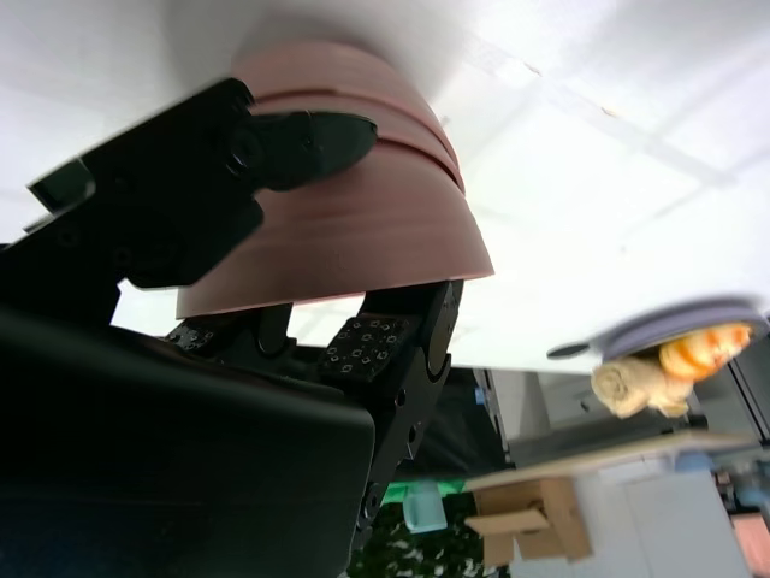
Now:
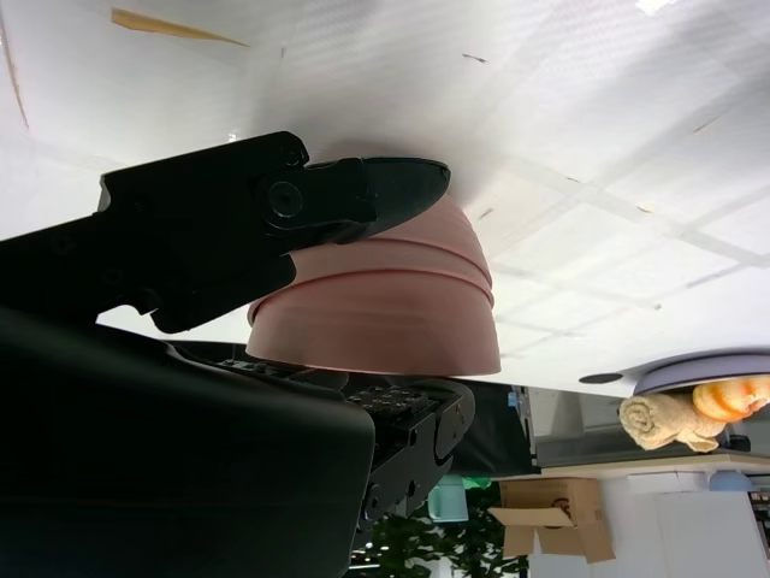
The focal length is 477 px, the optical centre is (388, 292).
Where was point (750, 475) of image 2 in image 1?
[711, 453]
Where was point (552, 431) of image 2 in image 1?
[521, 432]
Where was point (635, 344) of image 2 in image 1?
[602, 302]
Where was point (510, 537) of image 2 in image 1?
[490, 547]
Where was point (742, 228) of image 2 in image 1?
[704, 136]
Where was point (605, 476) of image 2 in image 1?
[577, 472]
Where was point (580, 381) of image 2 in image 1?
[547, 356]
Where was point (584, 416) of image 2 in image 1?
[549, 412]
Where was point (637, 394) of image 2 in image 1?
[606, 362]
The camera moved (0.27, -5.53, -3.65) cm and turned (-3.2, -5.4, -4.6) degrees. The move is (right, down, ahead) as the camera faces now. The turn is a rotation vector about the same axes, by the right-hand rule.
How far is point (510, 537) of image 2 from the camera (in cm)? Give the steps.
Same point in image 1: (490, 547)
Lens distortion: small
Corrected for the turn = (490, 547) rotated by (3.2, 5.4, 4.6) degrees = (515, 528)
Disparity in y = 528 - 537 = -9 px, too small to triangulate
Depth ≈ 200.5 cm
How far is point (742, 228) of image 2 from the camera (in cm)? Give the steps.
Same point in image 1: (704, 136)
Lens distortion: small
Corrected for the turn = (704, 136) rotated by (3.2, 5.4, 4.6) degrees = (795, 124)
Disparity in y = 124 - 228 = -104 px
Pixels from centre = 124 - 292 = -168 px
Depth = (focal length · move down - pixels from centre · move ahead) / disparity = (477 · (-5.53) - (-168) · (-3.65)) / (-104) = (-2637.81 - 613.2) / (-104) = -3251.01 / (-104) = 31.3 cm
